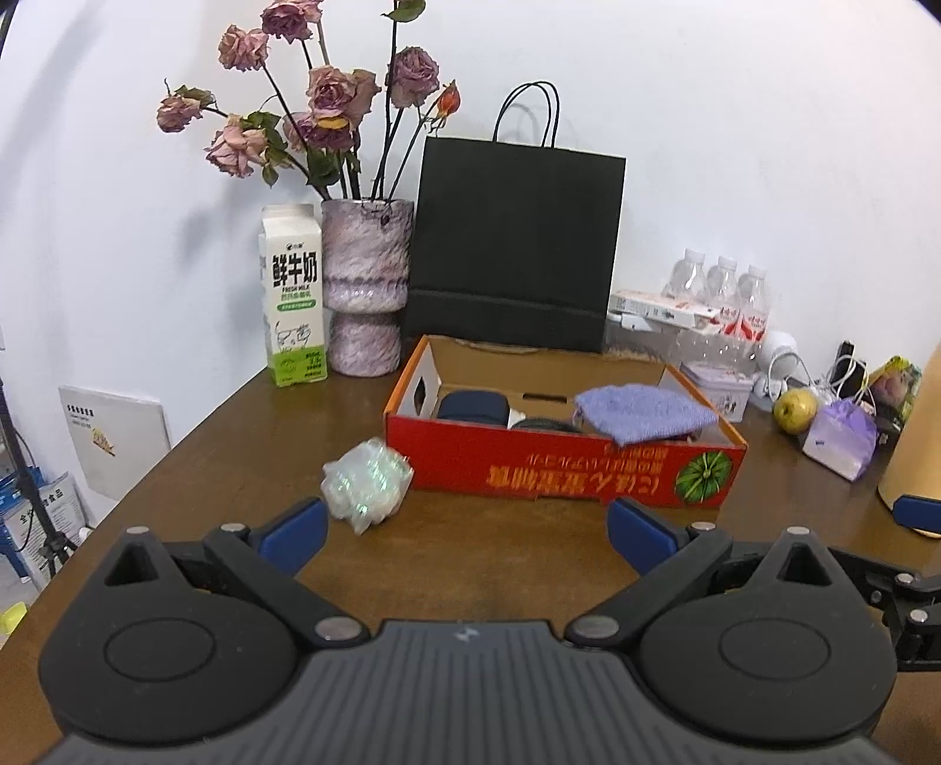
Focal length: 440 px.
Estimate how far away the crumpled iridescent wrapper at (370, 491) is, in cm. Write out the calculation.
True size: about 5.7 cm
Edge pixels: (347, 452), (387, 518)
Apparent size = sqrt((387 - 347)^2 + (518 - 452)^2) = 77 px
Distance from the camera = focal length * true size / apparent size = 440 * 5.7 / 77 = 32.6 cm
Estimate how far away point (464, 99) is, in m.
0.533
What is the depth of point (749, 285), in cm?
58.4
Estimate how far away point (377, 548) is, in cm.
30.3
